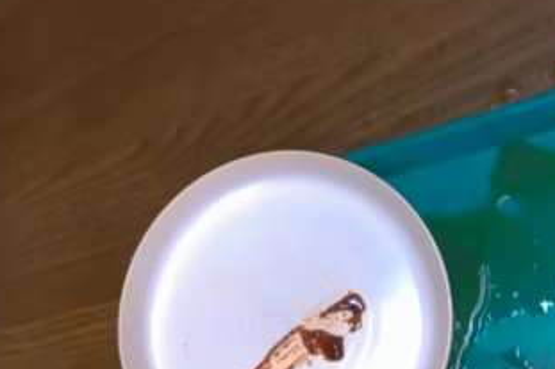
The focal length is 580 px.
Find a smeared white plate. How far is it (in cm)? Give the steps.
Pixel: (284, 319)
Opposite edges: (125, 275), (447, 356)
Size in pixels = √((447 - 125)² + (356 - 275)²) = 332 px
Real size ≈ 18.5 cm
Distance from the camera = focal length · real size / size in pixels = 580 · 18.5 / 332 = 32.3 cm
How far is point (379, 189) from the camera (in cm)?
30.6
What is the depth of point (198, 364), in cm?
33.7
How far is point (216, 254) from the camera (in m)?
0.348
